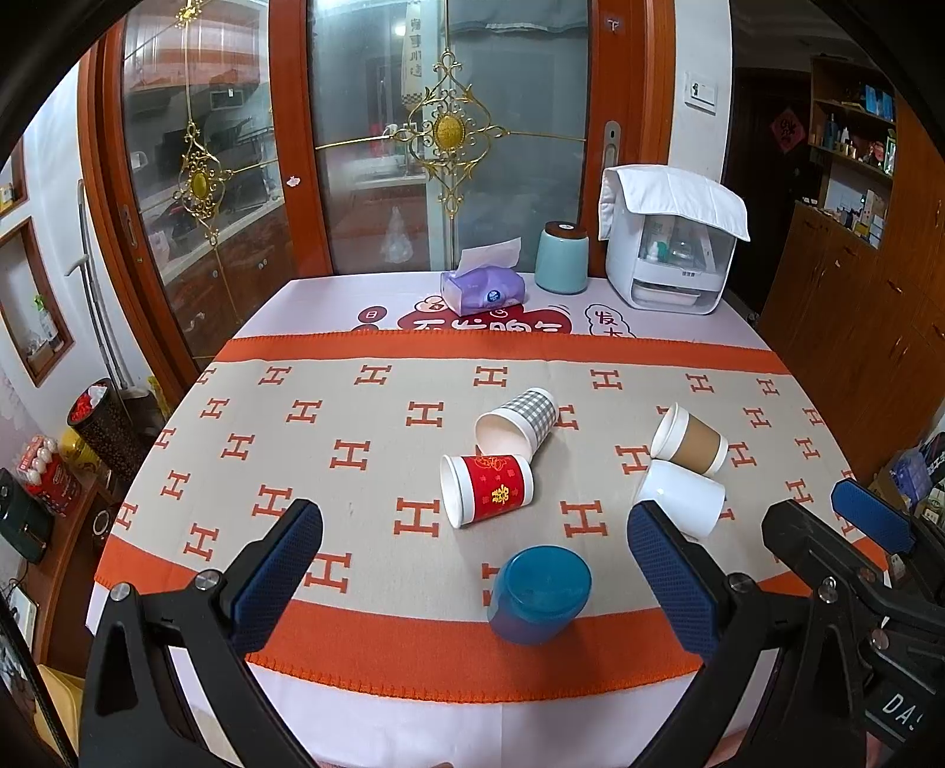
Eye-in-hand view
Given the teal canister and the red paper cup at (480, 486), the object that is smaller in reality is the red paper cup.
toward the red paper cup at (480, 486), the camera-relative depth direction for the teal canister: closer
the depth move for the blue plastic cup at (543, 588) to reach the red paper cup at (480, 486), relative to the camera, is farther
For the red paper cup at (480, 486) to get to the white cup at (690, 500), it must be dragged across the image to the right.
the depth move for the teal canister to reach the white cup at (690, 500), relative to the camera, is closer
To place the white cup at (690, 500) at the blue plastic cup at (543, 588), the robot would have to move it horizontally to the left in the image.
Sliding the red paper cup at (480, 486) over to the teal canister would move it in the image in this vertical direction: up.
